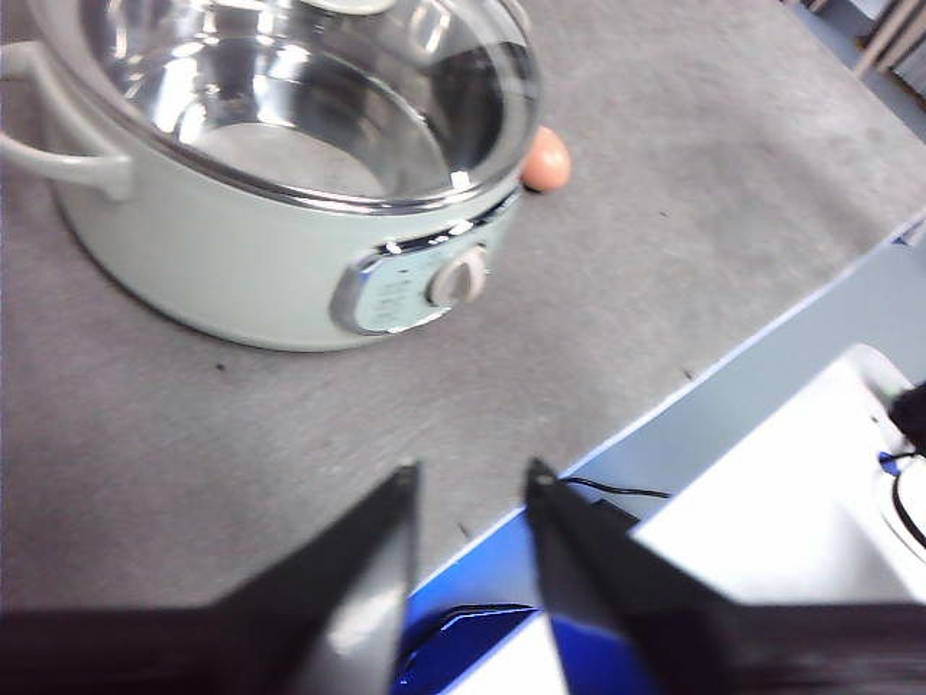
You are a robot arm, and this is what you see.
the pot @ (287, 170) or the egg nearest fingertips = The pot
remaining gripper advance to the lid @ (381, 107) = 35 cm
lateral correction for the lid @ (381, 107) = Left
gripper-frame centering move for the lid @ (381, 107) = 6 cm left; 7 cm up
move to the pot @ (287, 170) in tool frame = 12 cm left; 3 cm up; 33 cm forward
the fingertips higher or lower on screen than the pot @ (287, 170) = Lower
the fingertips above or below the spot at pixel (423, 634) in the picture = Above
